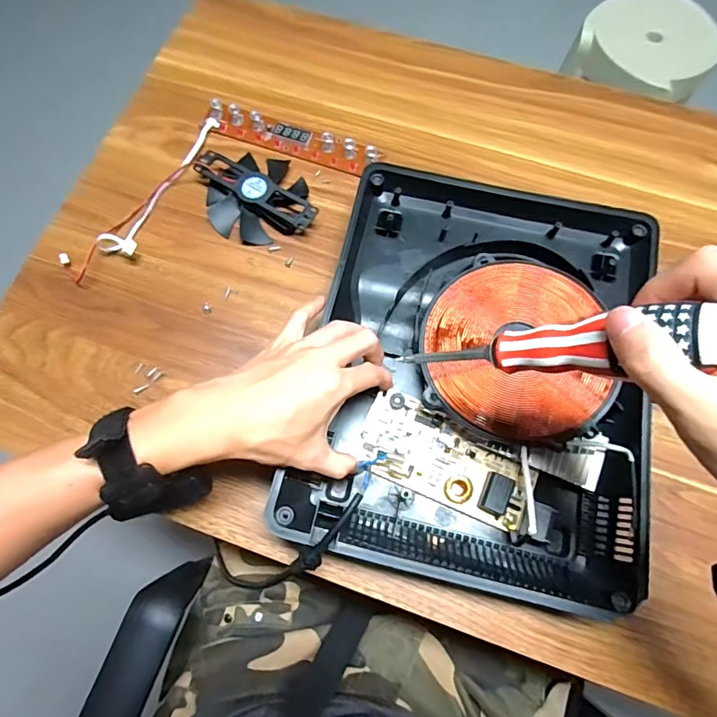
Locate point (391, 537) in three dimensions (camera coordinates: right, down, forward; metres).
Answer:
(0.026, 0.143, 0.381)

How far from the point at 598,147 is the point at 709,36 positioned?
749 millimetres

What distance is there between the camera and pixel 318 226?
49.5 cm

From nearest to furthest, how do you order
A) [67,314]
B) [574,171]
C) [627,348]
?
[627,348] → [67,314] → [574,171]

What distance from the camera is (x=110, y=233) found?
0.464 m

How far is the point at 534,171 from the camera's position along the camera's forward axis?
54.7cm

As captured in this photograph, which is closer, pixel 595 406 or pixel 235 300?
pixel 595 406

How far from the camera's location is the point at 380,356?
1.286ft

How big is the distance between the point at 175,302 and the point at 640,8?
44.90 inches

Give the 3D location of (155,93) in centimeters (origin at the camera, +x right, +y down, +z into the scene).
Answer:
(-23.1, -30.2, 54.3)

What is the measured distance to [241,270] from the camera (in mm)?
480

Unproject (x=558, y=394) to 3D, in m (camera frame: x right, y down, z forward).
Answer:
(0.158, 0.028, 0.381)

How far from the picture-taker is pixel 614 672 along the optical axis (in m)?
0.369

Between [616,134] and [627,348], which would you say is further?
[616,134]

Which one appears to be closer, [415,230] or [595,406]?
[595,406]

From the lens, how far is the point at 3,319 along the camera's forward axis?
1.506ft

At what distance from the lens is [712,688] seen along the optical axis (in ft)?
1.184

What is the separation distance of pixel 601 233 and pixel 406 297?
0.636 feet

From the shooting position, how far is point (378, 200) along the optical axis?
18.39 inches

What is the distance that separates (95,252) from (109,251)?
1.5 cm

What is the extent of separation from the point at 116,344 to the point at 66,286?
0.079m

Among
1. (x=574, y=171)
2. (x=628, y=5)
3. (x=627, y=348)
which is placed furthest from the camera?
(x=628, y=5)

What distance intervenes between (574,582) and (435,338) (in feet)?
0.710
